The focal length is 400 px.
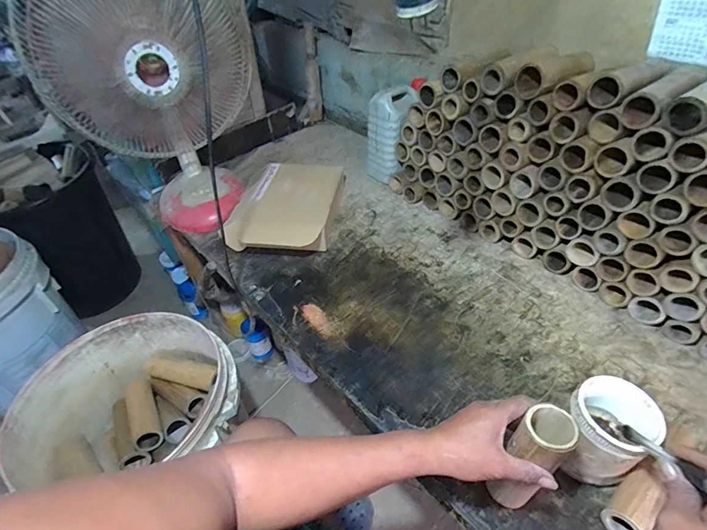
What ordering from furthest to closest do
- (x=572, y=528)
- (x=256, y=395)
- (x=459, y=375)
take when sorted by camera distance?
1. (x=256, y=395)
2. (x=459, y=375)
3. (x=572, y=528)

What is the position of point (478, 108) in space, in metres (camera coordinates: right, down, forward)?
(0.252, -0.314, 0.820)

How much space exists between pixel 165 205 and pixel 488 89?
0.811m

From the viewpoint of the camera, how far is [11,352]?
1034 mm

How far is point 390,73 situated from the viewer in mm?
1184

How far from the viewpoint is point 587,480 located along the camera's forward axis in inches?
20.59

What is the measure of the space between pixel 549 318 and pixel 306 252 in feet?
1.715

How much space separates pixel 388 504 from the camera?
98.6 cm

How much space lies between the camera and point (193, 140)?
922 millimetres

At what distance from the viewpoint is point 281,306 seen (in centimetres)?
80.3

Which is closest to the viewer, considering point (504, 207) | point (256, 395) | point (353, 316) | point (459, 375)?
point (459, 375)

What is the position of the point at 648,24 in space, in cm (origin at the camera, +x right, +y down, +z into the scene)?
(52.6, -42.8, 73.8)

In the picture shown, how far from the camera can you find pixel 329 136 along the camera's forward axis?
4.529ft

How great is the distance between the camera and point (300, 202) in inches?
36.53

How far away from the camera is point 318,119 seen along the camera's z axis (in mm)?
1433

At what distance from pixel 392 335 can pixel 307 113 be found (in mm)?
965

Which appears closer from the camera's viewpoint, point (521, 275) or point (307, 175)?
point (521, 275)

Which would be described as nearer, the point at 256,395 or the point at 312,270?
the point at 312,270

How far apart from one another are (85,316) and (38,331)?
473 millimetres

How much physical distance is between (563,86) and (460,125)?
8.49 inches

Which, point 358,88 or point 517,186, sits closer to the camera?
point 517,186

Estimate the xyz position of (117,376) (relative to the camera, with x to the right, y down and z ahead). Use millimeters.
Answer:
(-536, 254, 888)

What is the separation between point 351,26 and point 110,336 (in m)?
1.095
